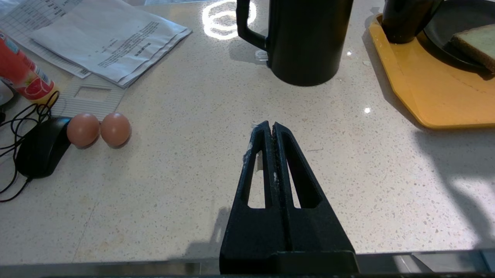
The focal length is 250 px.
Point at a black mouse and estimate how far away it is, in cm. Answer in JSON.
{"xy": [45, 144], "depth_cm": 39.6}
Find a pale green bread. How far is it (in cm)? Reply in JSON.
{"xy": [473, 41], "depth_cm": 44.1}
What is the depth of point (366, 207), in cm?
33.6
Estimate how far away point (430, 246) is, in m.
0.308
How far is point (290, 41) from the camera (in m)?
0.392
